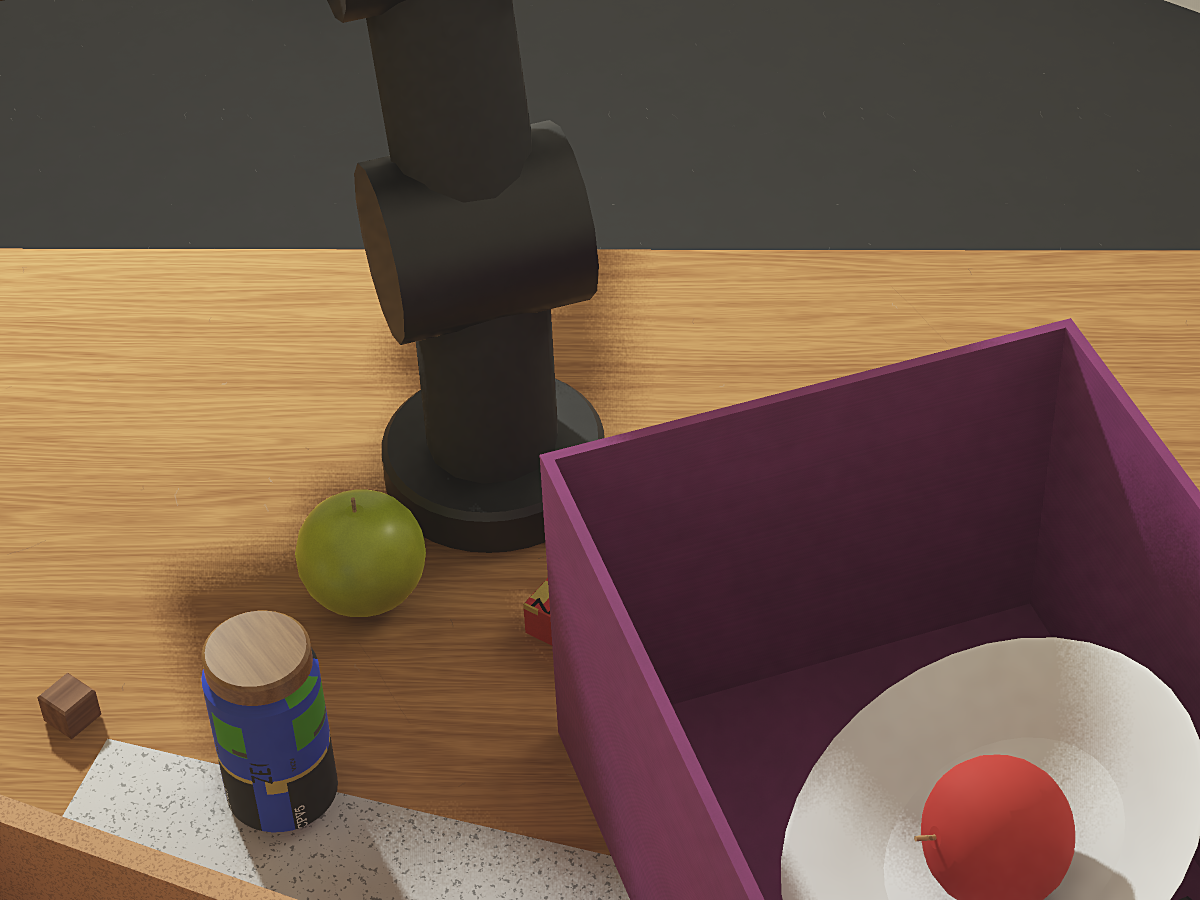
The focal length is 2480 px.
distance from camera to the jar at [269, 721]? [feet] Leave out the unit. 4.3
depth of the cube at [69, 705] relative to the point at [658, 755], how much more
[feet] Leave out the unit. 0.8
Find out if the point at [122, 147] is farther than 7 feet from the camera Yep
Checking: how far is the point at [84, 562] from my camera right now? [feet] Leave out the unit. 5.0
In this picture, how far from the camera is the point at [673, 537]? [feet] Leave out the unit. 4.4
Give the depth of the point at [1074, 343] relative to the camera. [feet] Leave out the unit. 4.3
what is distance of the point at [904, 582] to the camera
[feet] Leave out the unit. 4.7
